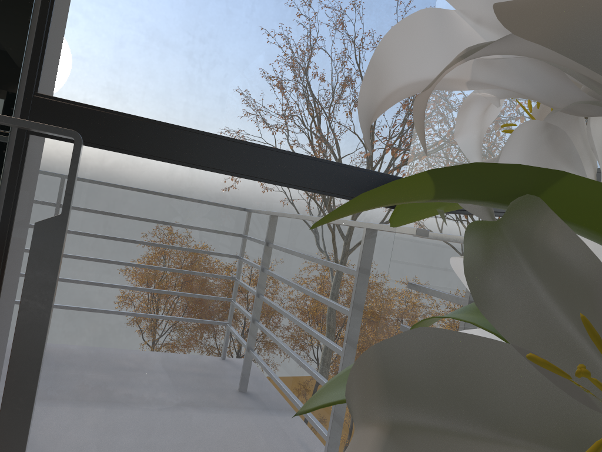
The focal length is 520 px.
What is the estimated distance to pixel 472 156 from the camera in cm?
37

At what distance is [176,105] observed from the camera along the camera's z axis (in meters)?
3.67

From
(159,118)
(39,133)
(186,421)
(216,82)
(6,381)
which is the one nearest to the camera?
(6,381)

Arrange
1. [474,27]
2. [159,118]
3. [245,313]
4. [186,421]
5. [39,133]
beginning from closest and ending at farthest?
[474,27] → [39,133] → [159,118] → [186,421] → [245,313]

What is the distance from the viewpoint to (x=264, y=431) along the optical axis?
626 cm

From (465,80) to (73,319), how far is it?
333 cm

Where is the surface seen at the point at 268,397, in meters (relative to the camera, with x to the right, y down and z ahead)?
(-0.41, 2.24, 6.61)

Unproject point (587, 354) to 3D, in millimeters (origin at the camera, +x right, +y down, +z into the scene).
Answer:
(107, 50, 194)

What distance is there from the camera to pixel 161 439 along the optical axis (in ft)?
19.0

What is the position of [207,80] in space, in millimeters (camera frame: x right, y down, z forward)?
(-678, -1015, 3770)

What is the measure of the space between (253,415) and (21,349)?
583cm

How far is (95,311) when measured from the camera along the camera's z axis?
247 inches

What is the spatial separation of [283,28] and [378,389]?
407 centimetres

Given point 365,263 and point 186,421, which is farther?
point 365,263

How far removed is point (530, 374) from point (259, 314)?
6830mm

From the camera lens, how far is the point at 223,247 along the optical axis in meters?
3.77

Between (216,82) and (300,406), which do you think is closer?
(216,82)

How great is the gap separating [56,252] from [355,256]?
3.38m

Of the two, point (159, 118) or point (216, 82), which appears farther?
point (216, 82)

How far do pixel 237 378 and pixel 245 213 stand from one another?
3.75 m

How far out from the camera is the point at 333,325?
23.3 m

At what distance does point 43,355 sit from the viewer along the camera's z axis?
0.92 metres

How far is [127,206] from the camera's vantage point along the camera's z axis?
3.52 m
